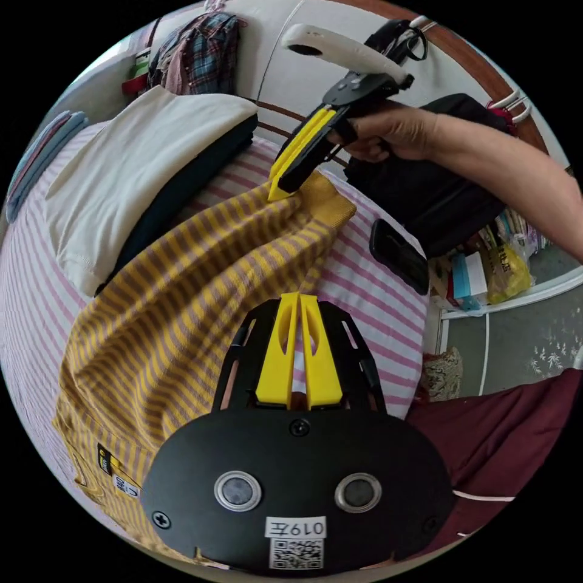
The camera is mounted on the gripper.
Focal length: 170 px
### How far is it from the surface at (427, 280) over to the surface at (185, 243)?
~13.4 inches

### What's the camera's distance to the surface at (185, 243)?
4.6 inches.

### Measure how far the surface at (324, 259) and the surface at (395, 347) are from each other.
About 5.5 inches, straight-line.

### For the surface at (432, 268) and the surface at (427, 280), how much farther from the camera is the first?
The surface at (432, 268) is farther by 19.7 inches.

### What depth would a depth sensor at the camera report for the surface at (408, 319)?
The surface at (408, 319) sits about 8.0 inches away.

### From where the camera sits, does the surface at (324, 259) lie nearer than the surface at (443, 245)?
Yes.

### How far away does the surface at (395, 347) sit from the point where this was shot?
7.3 inches.

